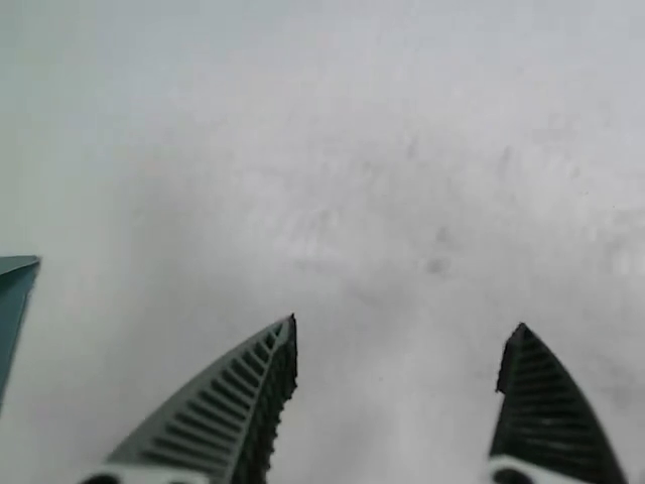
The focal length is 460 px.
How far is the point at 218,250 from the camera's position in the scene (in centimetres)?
17.2

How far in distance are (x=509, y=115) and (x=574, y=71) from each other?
3.0 cm

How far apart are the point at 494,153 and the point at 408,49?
56 millimetres

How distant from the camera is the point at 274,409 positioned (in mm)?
101

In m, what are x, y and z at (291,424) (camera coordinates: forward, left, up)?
(0.151, 0.007, -0.061)

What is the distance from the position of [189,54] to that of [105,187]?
0.07 m

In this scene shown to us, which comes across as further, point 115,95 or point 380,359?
point 115,95

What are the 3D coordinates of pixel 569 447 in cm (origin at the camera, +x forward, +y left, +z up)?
(7.3, -4.1, -3.3)

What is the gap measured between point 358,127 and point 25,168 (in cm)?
14.0

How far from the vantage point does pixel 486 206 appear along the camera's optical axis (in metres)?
0.16

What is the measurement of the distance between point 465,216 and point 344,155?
1.97 inches

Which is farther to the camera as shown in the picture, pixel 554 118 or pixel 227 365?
pixel 554 118

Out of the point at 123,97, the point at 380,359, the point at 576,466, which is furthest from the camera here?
the point at 123,97

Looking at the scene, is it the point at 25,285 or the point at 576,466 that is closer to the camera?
the point at 576,466

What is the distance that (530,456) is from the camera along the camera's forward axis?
0.235 ft

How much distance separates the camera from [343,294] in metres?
0.16

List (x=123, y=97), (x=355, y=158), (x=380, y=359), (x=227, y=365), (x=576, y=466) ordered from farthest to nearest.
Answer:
(x=123, y=97), (x=355, y=158), (x=380, y=359), (x=227, y=365), (x=576, y=466)

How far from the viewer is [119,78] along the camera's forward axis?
0.20 metres

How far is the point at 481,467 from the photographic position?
14.1cm

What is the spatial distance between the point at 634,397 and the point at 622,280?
0.120 ft

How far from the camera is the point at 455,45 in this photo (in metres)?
0.18

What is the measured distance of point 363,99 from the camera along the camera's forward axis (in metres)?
0.18

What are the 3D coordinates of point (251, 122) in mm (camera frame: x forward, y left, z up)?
(186, 25, 46)
